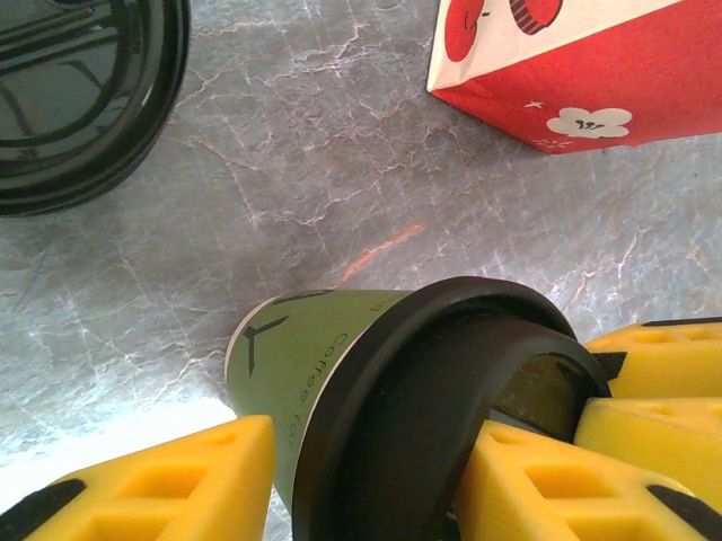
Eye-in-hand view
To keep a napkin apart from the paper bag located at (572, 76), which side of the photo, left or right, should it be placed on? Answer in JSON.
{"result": "left"}

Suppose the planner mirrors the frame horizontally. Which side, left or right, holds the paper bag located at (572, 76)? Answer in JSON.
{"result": "left"}

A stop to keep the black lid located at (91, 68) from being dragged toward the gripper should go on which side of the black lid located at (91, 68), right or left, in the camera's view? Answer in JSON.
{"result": "right"}

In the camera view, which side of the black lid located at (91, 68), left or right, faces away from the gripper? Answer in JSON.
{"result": "left"}

